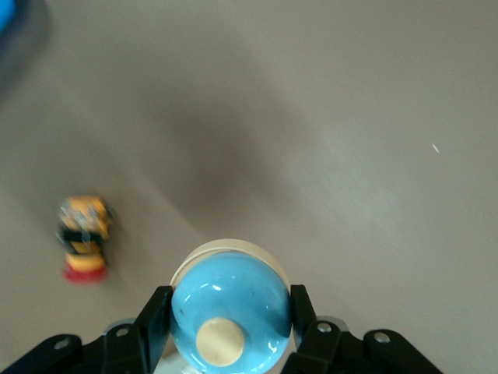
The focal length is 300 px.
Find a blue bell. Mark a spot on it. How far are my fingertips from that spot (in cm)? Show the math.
Where the fingertips would meet: at (230, 298), depth ~ 16.4 cm
Blue bell: at (231, 312), depth ~ 12.4 cm
Forward = object depth - fingertip depth = 12.4 - 16.4 = -4.0 cm
Right of the fingertips ~ 0.3 cm
Down from the fingertips ~ -0.8 cm
Total distance = sqrt(forward**2 + right**2 + down**2) = sqrt((-4.0)**2 + 0.3**2 + (-0.8)**2) = 4.1 cm
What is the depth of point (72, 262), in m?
0.282
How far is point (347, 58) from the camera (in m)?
0.255
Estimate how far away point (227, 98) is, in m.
0.270
